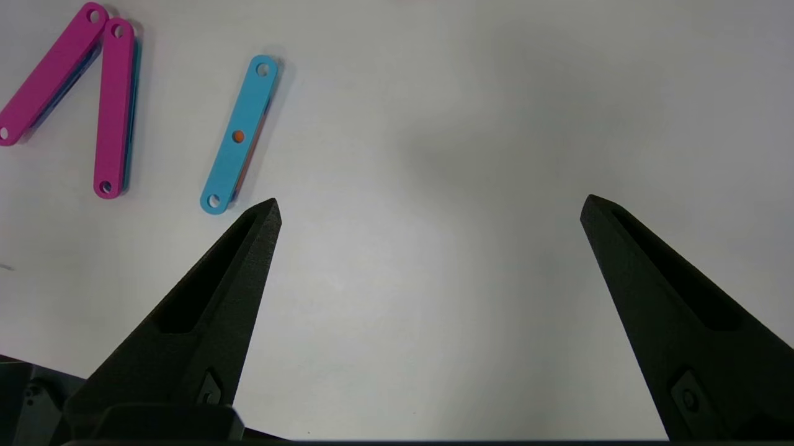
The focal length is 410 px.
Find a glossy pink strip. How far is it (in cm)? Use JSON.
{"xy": [78, 39], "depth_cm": 28.5}
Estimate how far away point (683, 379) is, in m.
0.081
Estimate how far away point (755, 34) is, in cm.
27.6
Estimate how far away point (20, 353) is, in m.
0.328
